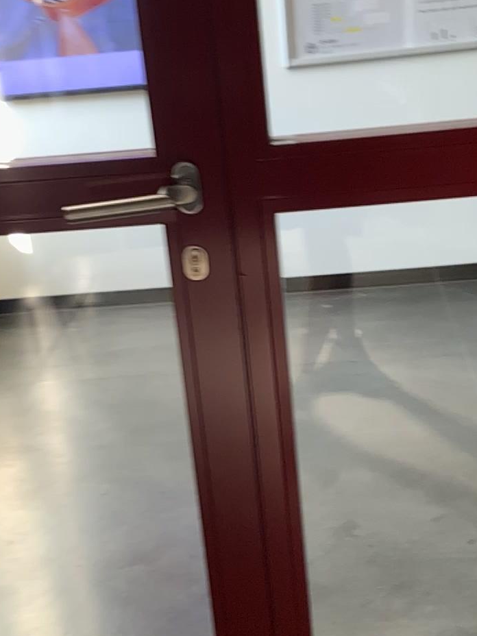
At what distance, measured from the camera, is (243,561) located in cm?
164

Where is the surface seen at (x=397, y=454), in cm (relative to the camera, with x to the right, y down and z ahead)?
(43, 37, 294)

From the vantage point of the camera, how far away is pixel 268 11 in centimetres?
393

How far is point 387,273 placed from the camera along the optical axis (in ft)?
14.1

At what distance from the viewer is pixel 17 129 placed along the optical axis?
4.06 m

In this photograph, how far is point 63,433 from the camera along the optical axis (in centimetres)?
325

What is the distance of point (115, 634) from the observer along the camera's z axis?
2289mm

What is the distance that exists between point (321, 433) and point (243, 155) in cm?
179

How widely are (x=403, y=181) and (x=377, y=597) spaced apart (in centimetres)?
120

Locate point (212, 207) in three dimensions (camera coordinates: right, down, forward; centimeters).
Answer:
(-3, -14, 145)

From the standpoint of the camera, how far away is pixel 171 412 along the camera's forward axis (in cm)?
339

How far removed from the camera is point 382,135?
145cm

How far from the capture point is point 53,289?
4.34 m

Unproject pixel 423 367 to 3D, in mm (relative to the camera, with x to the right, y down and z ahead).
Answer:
(590, 155, 3492)
